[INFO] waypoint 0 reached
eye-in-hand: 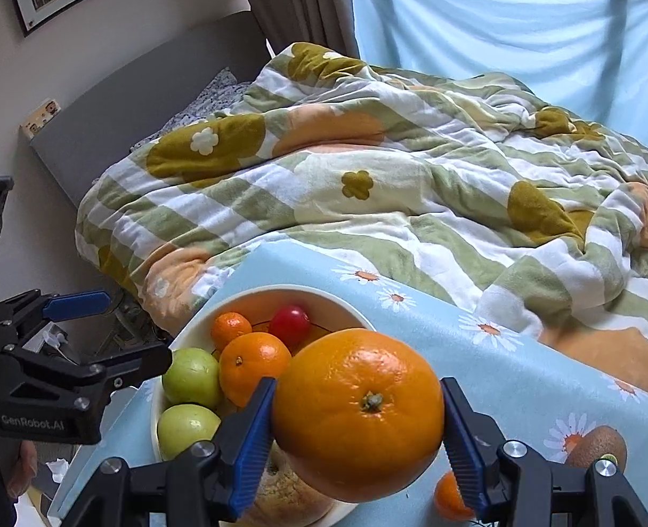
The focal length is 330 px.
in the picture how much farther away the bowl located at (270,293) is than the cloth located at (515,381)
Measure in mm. 67 mm.
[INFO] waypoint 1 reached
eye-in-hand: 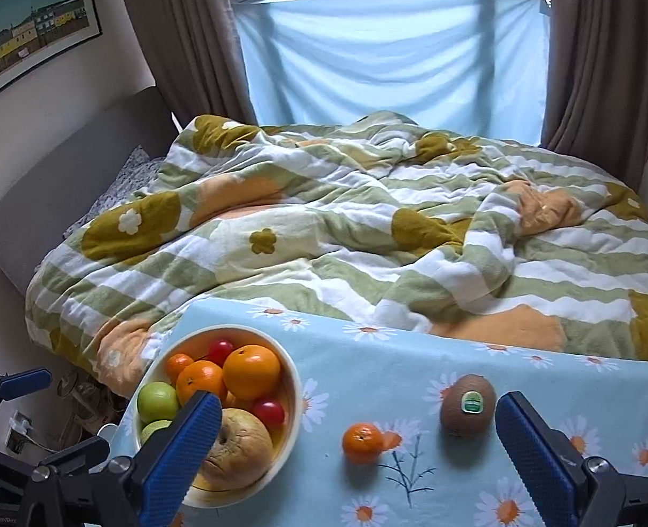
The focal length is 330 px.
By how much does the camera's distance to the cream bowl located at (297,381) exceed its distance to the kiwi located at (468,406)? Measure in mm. 52 mm farther.
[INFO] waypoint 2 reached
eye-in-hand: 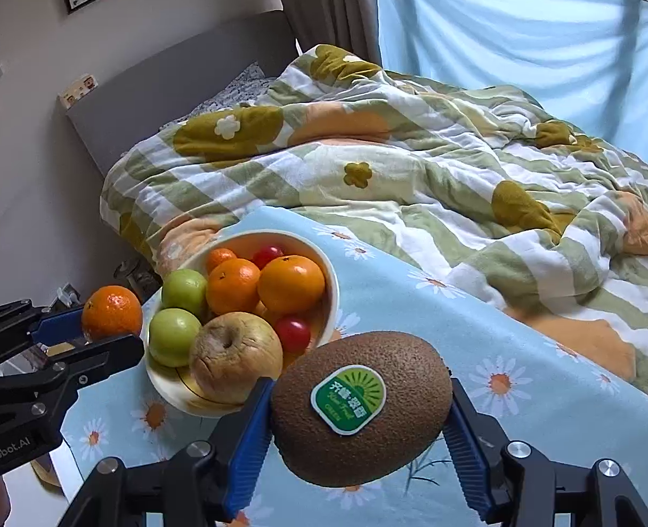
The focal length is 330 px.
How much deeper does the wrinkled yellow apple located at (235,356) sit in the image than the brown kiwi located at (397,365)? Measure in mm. It's 120 mm farther away.
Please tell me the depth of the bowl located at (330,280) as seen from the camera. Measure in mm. I'd say 284 mm.
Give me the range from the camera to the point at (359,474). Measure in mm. Estimated at 83 mm.
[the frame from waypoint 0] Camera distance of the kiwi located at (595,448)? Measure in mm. It's about 133 mm away.
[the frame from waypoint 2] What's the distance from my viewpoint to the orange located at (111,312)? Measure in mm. That's 140 mm.
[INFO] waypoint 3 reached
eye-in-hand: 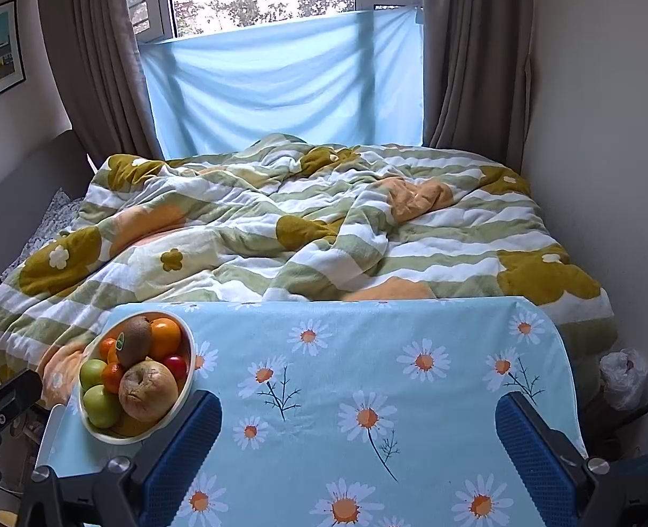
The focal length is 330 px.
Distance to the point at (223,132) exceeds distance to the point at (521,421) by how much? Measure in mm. Approximately 1433 mm.
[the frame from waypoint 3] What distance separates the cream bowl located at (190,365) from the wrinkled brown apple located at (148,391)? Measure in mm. I'd say 66 mm.
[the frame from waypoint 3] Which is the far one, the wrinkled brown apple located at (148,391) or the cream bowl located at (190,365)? Farther: the cream bowl
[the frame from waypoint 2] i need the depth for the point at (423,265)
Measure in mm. Roughly 510 mm from the viewpoint.
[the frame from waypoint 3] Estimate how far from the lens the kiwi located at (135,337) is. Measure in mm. Roughly 329 mm from the viewpoint.
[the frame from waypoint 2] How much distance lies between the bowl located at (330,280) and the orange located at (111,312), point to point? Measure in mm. Around 184 mm, point to point.
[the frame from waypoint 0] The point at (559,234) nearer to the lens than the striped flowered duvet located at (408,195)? yes
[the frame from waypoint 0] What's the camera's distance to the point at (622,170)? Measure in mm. Close to 531 mm.
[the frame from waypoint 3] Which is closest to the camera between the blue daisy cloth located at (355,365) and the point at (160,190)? Closer: the blue daisy cloth located at (355,365)
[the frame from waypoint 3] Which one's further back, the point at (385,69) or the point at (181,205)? It's the point at (385,69).
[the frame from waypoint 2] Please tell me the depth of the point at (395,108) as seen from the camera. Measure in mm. About 771 mm.
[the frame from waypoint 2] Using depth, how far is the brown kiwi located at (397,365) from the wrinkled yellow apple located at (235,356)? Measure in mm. I get 150 mm.
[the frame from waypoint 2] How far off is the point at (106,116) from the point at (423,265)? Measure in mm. That's roughly 1192 mm.
